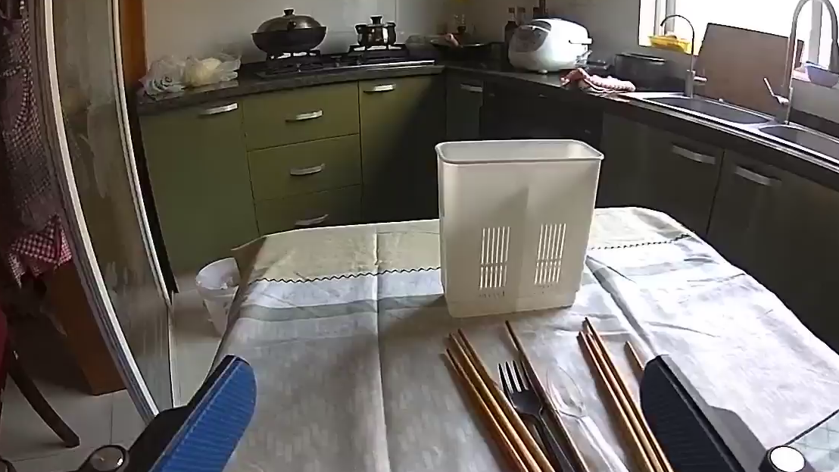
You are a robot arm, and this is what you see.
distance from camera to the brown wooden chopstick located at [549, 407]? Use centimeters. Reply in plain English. The camera sees the brown wooden chopstick located at [549, 407] at a depth of 33.2 cm.
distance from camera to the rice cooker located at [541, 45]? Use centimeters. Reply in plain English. The camera sees the rice cooker located at [541, 45] at a depth of 161.2 cm.
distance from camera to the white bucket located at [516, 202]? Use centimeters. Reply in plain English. The camera sees the white bucket located at [516, 202] at a depth of 39.5 cm.
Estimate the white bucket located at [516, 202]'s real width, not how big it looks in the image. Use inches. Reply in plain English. Side to side, the width of the white bucket located at [516, 202] is about 5.5 in.
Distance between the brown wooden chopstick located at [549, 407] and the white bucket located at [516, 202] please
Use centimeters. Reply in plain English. The Euclidean distance from the brown wooden chopstick located at [549, 407] to the white bucket located at [516, 202] measures 17.2 cm.
